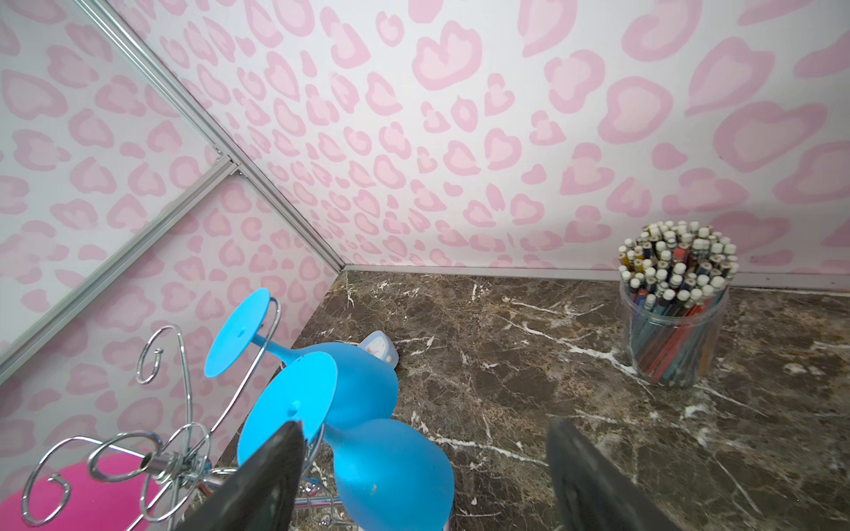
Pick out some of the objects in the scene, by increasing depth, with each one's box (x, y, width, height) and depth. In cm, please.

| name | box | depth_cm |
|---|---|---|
| blue plastic wine glass | [237, 353, 217, 178] | 22.0 |
| blue plastic wine glass | [205, 289, 193, 139] | 30.6 |
| clear plastic cup | [620, 283, 108, 104] | 31.9 |
| white plastic object | [358, 331, 41, 38] | 60.0 |

